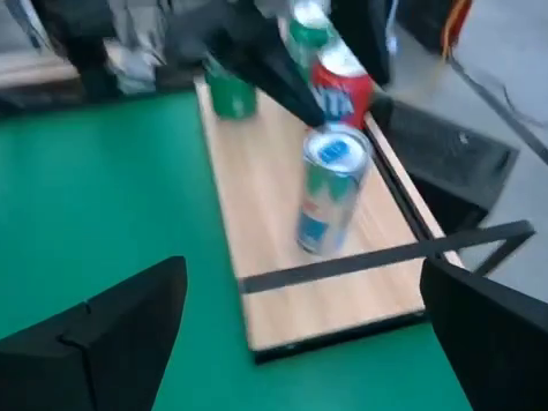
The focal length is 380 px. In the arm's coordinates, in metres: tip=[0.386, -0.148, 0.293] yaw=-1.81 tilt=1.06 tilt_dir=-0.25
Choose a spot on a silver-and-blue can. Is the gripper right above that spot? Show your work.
Silver-and-blue can: at (328, 191)
Where the gripper would land: below the picture
Error right in the picture ~ 0.037 m
Error up in the picture ~ 0.151 m
Picture right, in the arm's axes = (cos(yaw), sin(yaw)) = (cos(-1.81), sin(-1.81)) = (-0.237, -0.972)
Picture up, in the arm's axes = (-sin(yaw), cos(yaw)) = (0.972, -0.237)
Move = error right * picture right + error up * picture up = 0.037 * (-0.237, -0.972) + 0.151 * (0.972, -0.237) = (0.138, -0.072) m
Goal = tip + move = (0.386, -0.148) + (0.138, -0.072) = (0.524, -0.220) m
Distance to move = sqrt(0.138**2 + (-0.072)**2) = 0.156 m
Lined up (within 0.02 m)? 0.156 >= 0.02, so no
